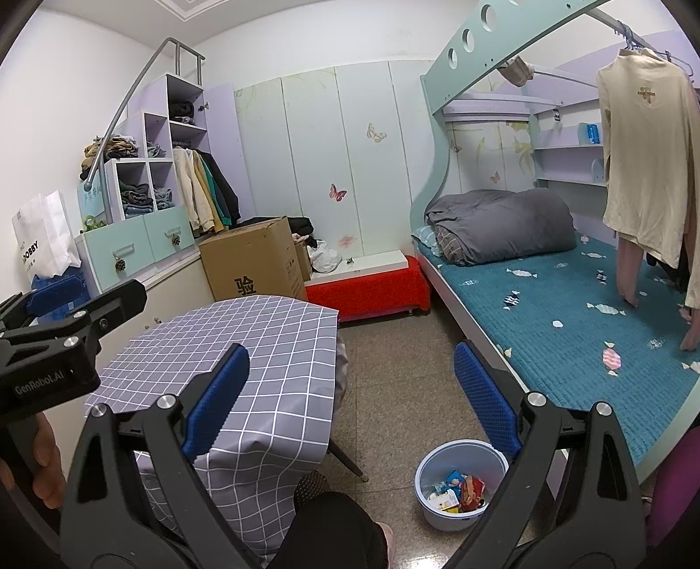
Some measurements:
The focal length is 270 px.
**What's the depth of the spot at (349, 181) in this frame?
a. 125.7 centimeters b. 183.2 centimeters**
b

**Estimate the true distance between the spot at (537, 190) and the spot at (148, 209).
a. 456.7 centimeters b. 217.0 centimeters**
b

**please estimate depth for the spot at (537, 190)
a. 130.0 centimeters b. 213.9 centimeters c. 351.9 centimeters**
a

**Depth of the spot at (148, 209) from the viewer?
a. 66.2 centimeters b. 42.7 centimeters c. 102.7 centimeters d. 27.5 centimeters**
c

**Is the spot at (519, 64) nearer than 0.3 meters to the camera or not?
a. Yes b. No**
b

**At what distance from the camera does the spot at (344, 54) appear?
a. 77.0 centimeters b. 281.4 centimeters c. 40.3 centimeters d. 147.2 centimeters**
d

